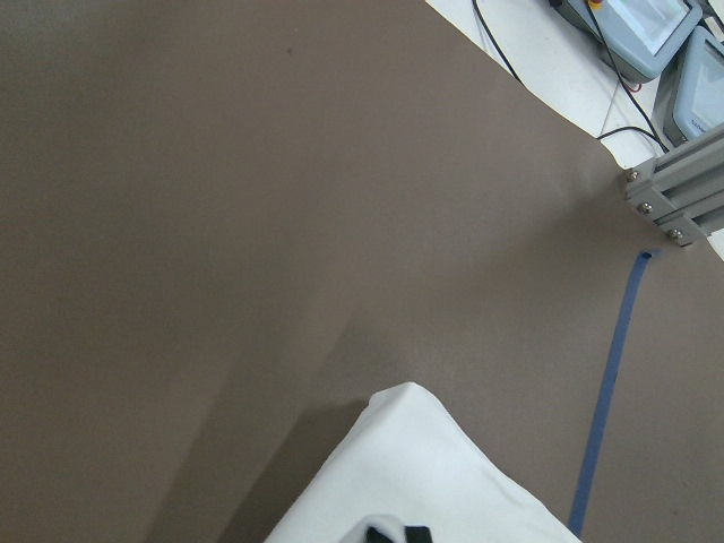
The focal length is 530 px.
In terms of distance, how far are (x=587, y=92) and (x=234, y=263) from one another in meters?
0.515

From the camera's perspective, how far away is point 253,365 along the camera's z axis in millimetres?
236

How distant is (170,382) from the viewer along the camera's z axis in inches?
8.60

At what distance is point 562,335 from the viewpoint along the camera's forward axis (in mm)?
322

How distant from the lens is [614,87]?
625 mm

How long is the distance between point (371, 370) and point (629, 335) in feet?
0.633

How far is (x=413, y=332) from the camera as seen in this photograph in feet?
0.905

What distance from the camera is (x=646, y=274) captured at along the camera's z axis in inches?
14.72

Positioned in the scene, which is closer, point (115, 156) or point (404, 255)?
point (115, 156)

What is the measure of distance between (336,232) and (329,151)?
49 millimetres

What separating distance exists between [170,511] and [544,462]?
192 millimetres

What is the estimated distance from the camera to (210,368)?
0.746 feet

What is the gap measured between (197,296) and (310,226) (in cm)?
6.9

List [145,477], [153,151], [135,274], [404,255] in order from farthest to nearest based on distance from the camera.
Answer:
[404,255] > [153,151] > [135,274] > [145,477]

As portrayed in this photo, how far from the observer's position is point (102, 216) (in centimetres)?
22.9

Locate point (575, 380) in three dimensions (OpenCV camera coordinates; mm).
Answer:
(127, 63, 315)

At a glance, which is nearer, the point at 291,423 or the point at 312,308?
the point at 291,423

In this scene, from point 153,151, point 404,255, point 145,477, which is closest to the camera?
point 145,477

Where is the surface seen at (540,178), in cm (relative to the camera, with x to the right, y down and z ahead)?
(12.1, -6.6, 35.9)

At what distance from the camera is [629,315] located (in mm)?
353

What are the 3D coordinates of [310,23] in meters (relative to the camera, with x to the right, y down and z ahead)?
(-0.031, -0.151, 0.315)

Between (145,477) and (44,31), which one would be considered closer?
(145,477)

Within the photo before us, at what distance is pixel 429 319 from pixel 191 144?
5.93 inches
